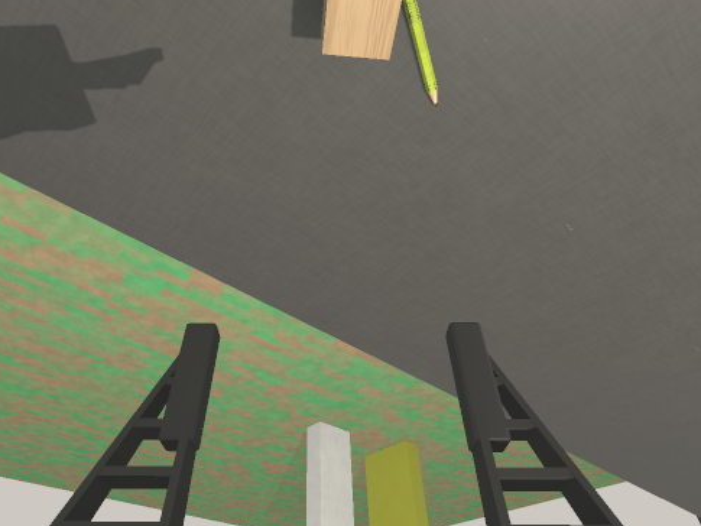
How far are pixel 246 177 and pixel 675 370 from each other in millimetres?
729

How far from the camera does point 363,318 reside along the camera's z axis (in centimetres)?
63.2

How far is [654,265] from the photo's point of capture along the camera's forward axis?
22.74 inches

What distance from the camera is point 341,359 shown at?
96.87 inches

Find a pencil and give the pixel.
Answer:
(418, 36)

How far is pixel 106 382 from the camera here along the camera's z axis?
2540mm

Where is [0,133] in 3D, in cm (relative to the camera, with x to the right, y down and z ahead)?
(-31.1, -11.5, 39.3)

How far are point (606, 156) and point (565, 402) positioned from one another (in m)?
0.532

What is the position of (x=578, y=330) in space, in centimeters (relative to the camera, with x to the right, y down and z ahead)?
(31.0, 9.0, 67.6)

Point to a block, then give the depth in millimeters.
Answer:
[360, 7], 293 millimeters

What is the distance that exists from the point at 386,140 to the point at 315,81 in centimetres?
8.6

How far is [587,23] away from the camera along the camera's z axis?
0.358 meters

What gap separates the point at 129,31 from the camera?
1.102 ft

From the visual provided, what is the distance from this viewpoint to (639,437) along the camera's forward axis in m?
0.974

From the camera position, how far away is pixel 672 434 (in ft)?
3.176

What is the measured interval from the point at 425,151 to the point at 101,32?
11.17 inches
